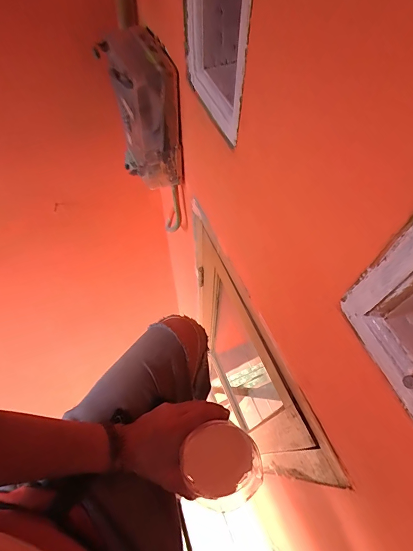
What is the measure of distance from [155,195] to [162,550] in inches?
32.60

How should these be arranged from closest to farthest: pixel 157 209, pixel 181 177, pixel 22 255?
pixel 181 177, pixel 22 255, pixel 157 209

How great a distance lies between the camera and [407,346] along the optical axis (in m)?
0.235

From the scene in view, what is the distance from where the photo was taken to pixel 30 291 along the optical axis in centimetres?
106.8

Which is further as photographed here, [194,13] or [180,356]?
[180,356]

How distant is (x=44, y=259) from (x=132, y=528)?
2.631 ft

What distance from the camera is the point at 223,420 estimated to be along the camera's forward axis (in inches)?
15.91

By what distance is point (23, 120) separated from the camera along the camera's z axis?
20.36 inches

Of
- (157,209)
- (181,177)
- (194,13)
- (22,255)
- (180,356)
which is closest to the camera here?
(194,13)

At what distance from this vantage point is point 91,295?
1225 millimetres

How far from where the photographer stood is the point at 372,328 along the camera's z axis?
250 millimetres

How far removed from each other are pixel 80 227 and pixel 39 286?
0.271 meters

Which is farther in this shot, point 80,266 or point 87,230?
point 80,266

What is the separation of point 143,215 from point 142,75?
61.3 centimetres

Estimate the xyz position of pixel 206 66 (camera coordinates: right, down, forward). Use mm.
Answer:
(0, -255, 409)

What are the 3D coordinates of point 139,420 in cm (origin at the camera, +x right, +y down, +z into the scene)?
(-8.9, 19.2, 44.3)

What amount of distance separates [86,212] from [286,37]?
0.742 m

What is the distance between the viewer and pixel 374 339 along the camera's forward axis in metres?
0.250

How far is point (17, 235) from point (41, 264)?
14.7 cm

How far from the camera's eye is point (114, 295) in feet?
4.231

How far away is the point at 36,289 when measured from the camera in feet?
3.525

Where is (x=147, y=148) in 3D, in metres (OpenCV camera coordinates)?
(-0.100, -0.216, 0.569)

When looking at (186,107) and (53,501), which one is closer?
(53,501)
